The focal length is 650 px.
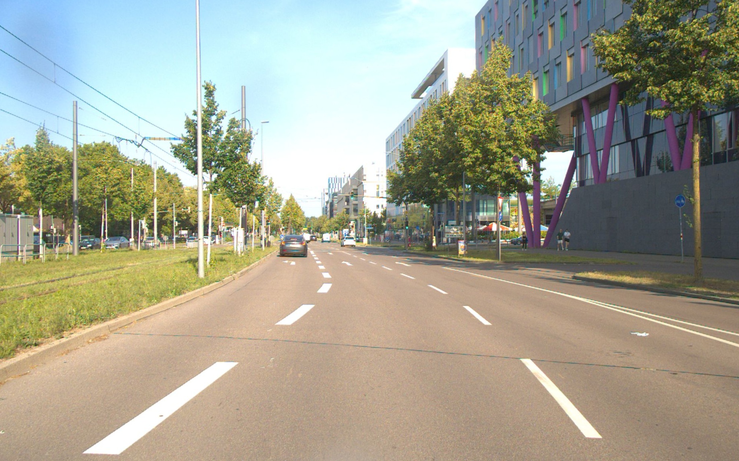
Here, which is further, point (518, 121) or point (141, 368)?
point (518, 121)

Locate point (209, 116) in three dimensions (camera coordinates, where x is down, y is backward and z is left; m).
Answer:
(-4.03, -23.89, 5.93)

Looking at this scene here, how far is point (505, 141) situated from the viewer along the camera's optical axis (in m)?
36.7

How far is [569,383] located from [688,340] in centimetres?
373

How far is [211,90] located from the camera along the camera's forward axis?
2357 centimetres

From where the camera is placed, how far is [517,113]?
38.5 metres

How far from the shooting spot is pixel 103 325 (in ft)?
29.9

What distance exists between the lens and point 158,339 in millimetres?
8648

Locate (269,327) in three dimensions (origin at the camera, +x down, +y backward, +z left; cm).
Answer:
(138, -963, 149)

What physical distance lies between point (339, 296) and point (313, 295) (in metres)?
0.61

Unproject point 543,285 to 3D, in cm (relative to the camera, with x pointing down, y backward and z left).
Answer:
(155, -1918, -516)

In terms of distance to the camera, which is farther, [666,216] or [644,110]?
[666,216]

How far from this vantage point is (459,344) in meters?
8.46

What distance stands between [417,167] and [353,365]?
43555mm

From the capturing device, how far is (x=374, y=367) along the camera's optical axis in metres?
7.06

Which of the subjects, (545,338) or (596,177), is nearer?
(545,338)

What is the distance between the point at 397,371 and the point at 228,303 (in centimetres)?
685

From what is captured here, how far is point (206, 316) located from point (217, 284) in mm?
5686

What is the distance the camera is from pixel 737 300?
14.9 m

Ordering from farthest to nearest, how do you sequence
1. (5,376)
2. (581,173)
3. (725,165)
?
1. (581,173)
2. (725,165)
3. (5,376)

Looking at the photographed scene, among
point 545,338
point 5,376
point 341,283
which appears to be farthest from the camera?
point 341,283

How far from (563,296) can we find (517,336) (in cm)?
692

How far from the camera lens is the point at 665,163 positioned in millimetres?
43357
